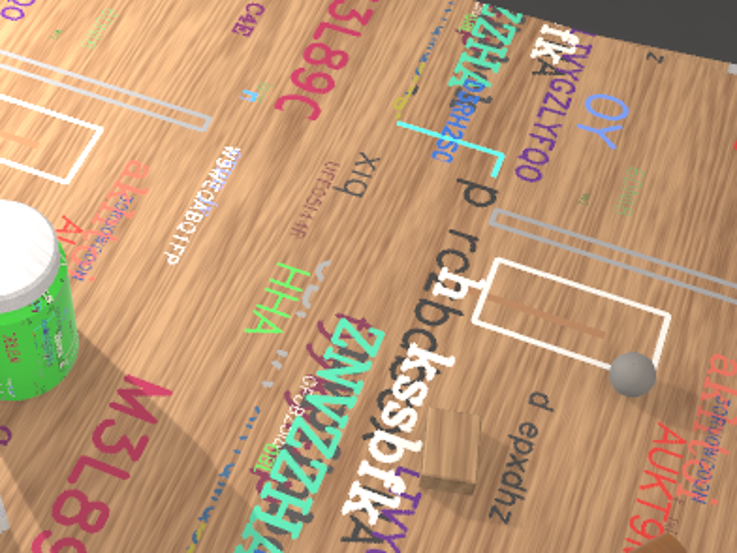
[request] Depth reading at the spot at pixel (61,322)?
[reply] 72.0cm
[request] At what distance from the camera does the block at (450,452) appear?
[reply] 74.3cm
[request] what is distance of the ball at (632,375) to the camera
[reply] 77.7cm
[request] How much more depth does the spot at pixel (598,94) have than the jar at (4,300)?
[reply] 26.9cm
[request] Estimate how far from the lens the spot at pixel (309,439) is.
[reply] 75.8cm
[request] Does the spot at pixel (452,469) or the spot at pixel (551,126) sit farther from the camera?
[reply] the spot at pixel (551,126)
